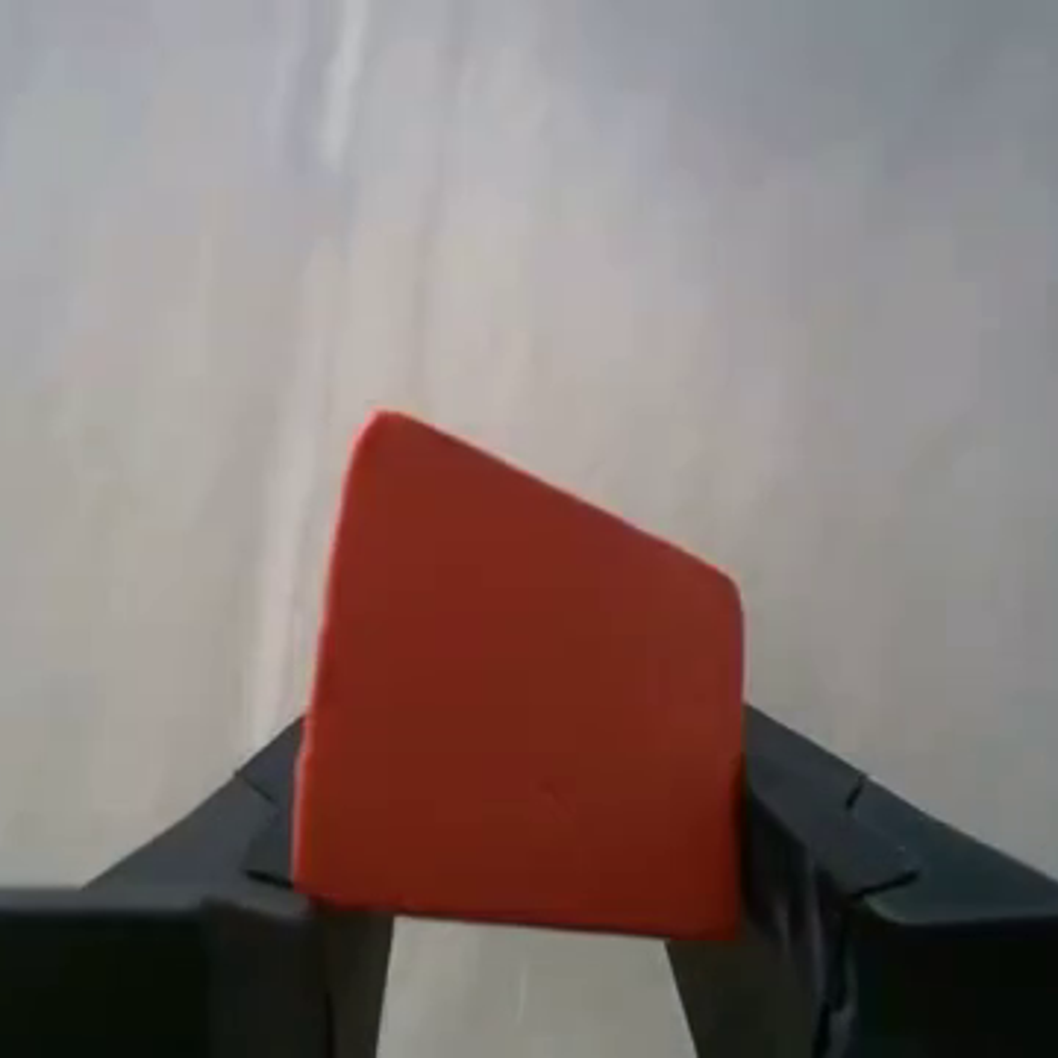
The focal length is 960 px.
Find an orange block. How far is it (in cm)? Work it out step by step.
Pixel: (521, 730)
Opposite edges: (509, 920), (552, 487)
Size in the image = √((552 − 509)² + (920 − 487)²) = 435 px
Real size ≈ 3.0 cm
Distance from the camera = focal length × real size ÷ size in the image = 960 × 3.0 ÷ 435 = 6.6 cm
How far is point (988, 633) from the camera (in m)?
0.195
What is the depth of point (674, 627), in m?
0.072
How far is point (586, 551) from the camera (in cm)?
6.9
